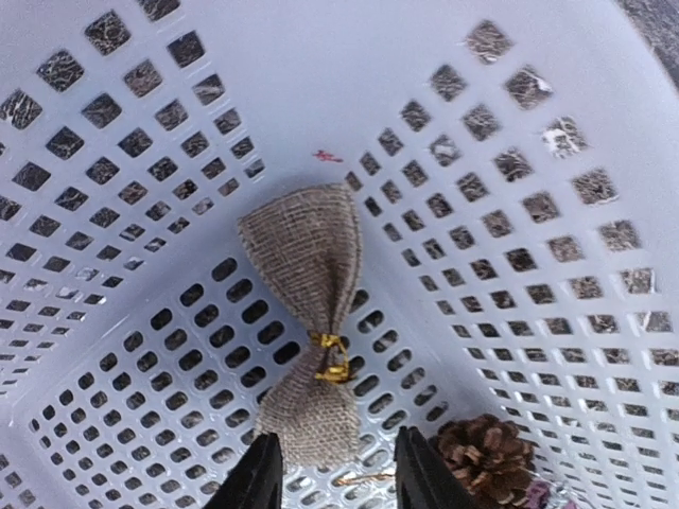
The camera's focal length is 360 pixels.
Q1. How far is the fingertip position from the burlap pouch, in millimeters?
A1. 67 millimeters

